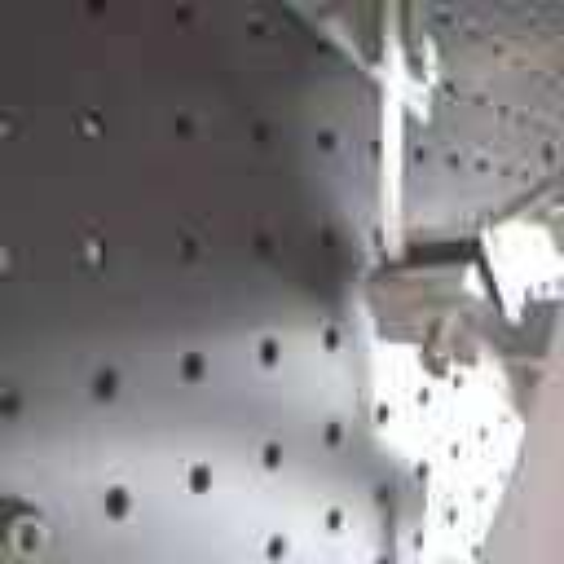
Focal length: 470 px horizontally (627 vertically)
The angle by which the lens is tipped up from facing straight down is 35 deg.
